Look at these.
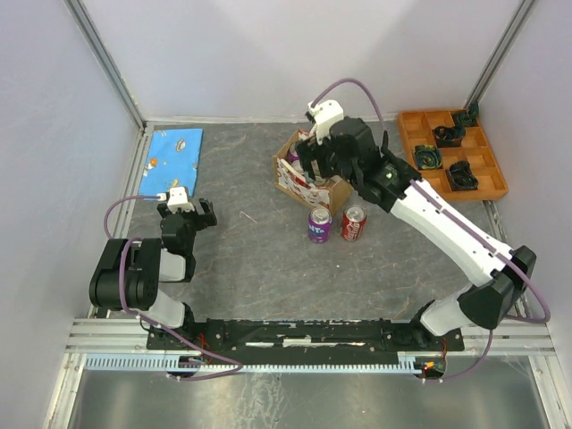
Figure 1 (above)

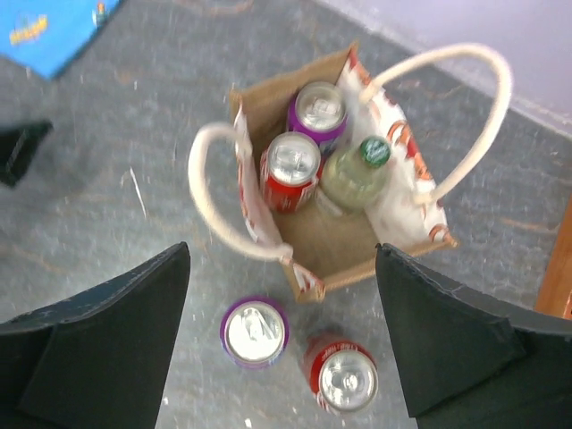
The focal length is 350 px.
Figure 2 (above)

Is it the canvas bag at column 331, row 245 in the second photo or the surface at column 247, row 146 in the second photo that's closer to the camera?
The surface at column 247, row 146 in the second photo
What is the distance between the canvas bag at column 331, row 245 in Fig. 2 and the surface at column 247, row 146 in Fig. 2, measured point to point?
Roughly 18.5 cm
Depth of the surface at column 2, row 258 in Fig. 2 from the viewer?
Roughly 41.6 cm
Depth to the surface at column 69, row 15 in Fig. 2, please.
Roughly 47.9 cm
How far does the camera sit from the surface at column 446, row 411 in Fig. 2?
Roughly 8.8 cm
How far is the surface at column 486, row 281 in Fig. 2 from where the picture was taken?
Roughly 45.7 cm
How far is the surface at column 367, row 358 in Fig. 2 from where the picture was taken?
Roughly 31.8 cm
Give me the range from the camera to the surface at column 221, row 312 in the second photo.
Roughly 42.3 cm
